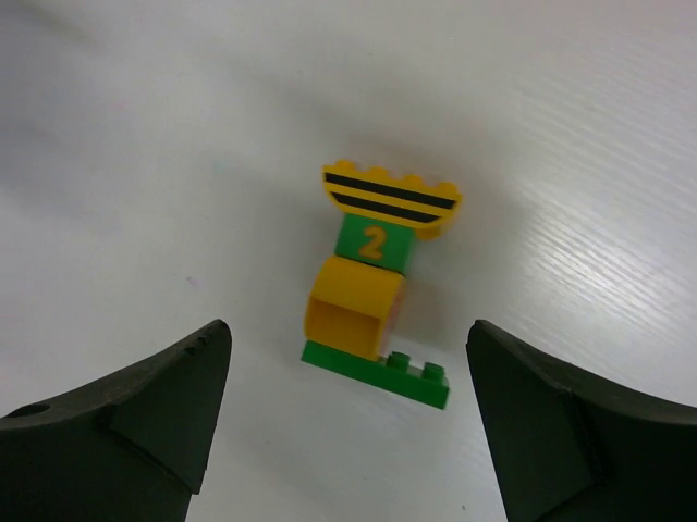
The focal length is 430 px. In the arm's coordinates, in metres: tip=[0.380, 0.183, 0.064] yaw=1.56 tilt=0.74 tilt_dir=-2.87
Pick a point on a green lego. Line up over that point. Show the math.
Green lego: at (390, 374)
Spot straight below the gripper: (366, 311)
Offset right in the picture ≈ 0.009 m
Offset up in the picture ≈ -0.028 m
Picture right, in the arm's axes = (cos(yaw), sin(yaw)) = (cos(1.56), sin(1.56)) = (0.011, 1.000)
Picture up, in the arm's axes = (-sin(yaw), cos(yaw)) = (-1.000, 0.011)
Move = offset right * picture right + offset up * picture up = 0.009 * (0.011, 1.000) + (-0.028) * (-1.000, 0.011) = (0.028, 0.009) m
New position = tip + move = (0.380, 0.183) + (0.028, 0.009) = (0.408, 0.192) m
Distance to move = sqrt(0.028^2 + 0.009^2) = 0.029 m
Lined up before moving (within 0.02 m)? 0.029 >= 0.02, so no
